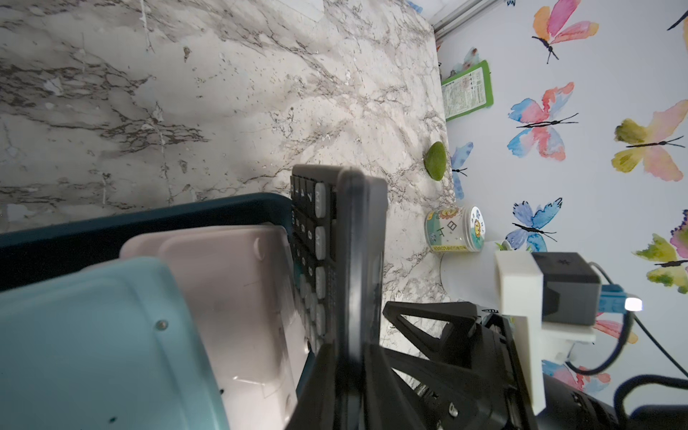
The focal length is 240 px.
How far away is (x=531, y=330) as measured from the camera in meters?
0.133

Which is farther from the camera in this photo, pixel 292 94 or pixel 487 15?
pixel 487 15

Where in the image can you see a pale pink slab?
(223, 278)

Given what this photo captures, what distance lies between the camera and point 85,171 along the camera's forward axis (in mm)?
168

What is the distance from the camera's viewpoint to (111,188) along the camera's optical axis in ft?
0.578

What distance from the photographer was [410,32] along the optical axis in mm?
526

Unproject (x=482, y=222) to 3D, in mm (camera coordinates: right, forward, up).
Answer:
(269, 481, -7)

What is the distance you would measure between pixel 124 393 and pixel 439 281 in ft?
1.683

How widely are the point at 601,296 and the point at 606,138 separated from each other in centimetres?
52.8

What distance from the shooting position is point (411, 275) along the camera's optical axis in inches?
17.34

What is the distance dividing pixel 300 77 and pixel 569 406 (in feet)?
1.255

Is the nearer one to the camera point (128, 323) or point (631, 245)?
point (128, 323)

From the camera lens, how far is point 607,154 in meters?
0.470

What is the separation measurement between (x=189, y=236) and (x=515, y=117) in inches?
27.26

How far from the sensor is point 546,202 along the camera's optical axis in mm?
542

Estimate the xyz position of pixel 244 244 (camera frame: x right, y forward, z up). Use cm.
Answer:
(-5.6, 13.0, -1.3)

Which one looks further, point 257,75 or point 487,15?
point 487,15

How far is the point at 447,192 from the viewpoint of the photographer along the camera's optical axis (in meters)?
0.584
